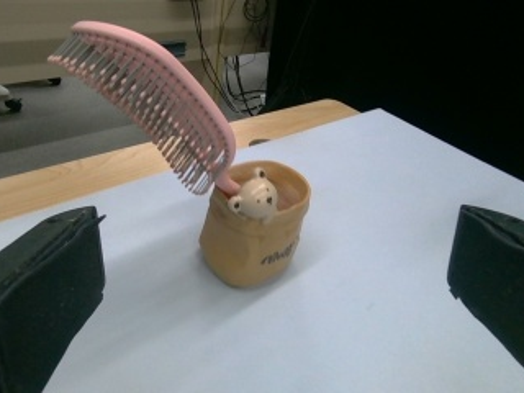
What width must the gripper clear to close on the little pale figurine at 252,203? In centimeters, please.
roughly 2.7 cm
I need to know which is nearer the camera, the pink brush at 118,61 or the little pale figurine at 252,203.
The pink brush is the nearer one.
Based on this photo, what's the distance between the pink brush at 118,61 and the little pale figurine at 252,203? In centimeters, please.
They're about 11.4 cm apart.
